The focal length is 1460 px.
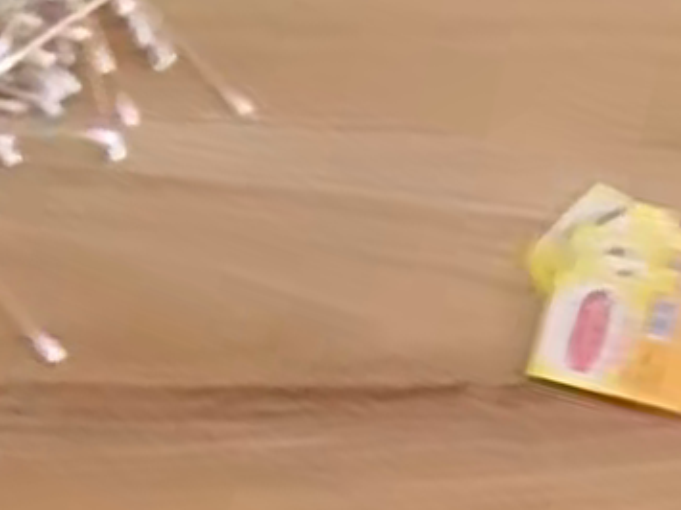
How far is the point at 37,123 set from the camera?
1.638 feet

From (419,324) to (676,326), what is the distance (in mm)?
78

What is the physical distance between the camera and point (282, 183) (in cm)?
49.5

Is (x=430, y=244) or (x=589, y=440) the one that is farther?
(x=430, y=244)

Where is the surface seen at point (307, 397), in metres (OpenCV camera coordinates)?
(-0.010, 0.044, 0.448)

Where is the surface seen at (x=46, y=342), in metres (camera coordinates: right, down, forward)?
(-0.092, 0.027, 0.451)

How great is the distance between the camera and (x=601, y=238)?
460mm

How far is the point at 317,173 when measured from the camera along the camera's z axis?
499mm

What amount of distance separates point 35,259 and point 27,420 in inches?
2.23

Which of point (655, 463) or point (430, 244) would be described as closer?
point (655, 463)

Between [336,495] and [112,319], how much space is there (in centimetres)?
9.4

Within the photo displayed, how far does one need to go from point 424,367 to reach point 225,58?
138mm

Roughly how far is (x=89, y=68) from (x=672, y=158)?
0.202 m

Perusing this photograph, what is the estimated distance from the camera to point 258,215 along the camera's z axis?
0.487 metres

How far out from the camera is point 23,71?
503 mm

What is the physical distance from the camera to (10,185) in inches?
19.17

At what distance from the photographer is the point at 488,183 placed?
19.50 inches

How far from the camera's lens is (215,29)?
52.0cm

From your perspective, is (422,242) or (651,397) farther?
(422,242)

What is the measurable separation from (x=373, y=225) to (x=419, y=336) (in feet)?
0.156

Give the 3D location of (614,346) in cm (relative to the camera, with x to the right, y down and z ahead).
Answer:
(8.2, 2.7, 44.0)
